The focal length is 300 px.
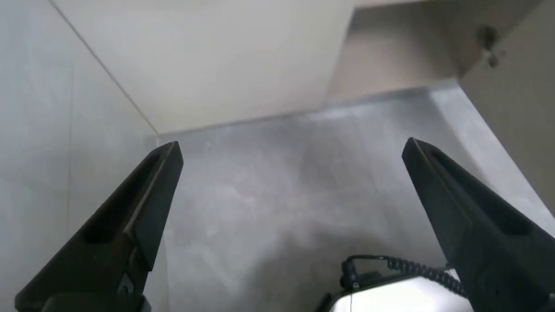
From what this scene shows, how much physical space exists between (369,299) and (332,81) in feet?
1.607

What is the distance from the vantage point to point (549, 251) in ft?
0.238

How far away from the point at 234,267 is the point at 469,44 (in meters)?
0.762

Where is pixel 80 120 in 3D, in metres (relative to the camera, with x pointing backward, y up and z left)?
(-0.419, 0.050, 0.278)

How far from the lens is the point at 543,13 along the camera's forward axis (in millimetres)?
558

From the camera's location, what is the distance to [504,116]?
26.95 inches

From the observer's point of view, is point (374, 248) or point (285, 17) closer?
point (285, 17)

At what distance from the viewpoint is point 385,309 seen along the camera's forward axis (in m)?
0.471

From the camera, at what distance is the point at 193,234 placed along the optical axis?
0.706m

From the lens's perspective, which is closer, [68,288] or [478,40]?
[68,288]

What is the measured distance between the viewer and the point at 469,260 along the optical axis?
0.085 m

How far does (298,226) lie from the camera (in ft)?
2.414

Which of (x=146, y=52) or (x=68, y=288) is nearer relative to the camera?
(x=68, y=288)

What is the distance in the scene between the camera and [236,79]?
567mm

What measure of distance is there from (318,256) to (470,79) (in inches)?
22.15

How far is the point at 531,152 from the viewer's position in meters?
0.653

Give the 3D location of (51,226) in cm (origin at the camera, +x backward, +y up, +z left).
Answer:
(-33.2, -8.0, 25.6)

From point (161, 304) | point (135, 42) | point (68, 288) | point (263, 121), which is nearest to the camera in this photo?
point (68, 288)

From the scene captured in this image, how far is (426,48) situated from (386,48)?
105 millimetres

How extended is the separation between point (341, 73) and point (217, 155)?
1.231 ft

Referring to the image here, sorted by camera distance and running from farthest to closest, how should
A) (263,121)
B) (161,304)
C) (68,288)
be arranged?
(263,121), (161,304), (68,288)

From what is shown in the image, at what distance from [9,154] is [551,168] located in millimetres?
892

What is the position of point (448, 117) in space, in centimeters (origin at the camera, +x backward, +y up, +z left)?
(-86.8, 10.9, -48.7)
